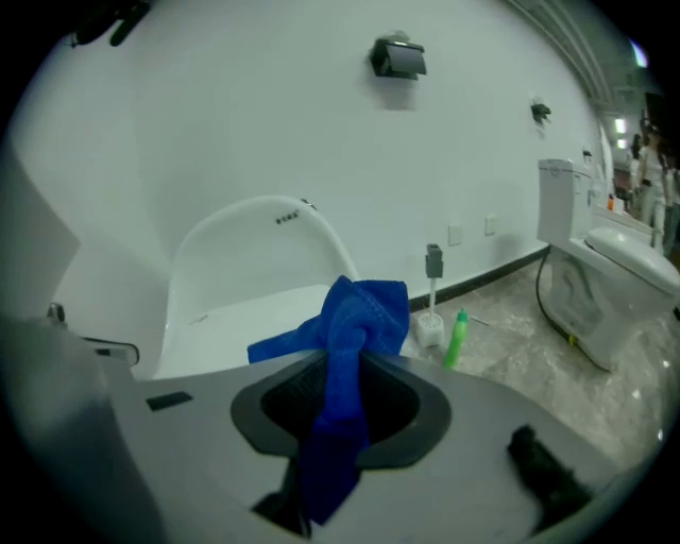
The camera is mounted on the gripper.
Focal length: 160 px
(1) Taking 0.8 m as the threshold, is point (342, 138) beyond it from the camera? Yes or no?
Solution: No.
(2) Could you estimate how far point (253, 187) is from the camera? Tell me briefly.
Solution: The camera is separated from point (253, 187) by 0.481 m.
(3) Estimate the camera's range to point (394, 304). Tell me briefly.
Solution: The z-distance from the camera to point (394, 304) is 0.117 m.
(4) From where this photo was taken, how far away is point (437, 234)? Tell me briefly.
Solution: The camera is separated from point (437, 234) by 0.622 m.
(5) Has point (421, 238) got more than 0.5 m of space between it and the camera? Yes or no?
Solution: Yes.
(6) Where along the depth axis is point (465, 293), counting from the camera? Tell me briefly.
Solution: Point (465, 293) has a depth from the camera of 0.746 m.
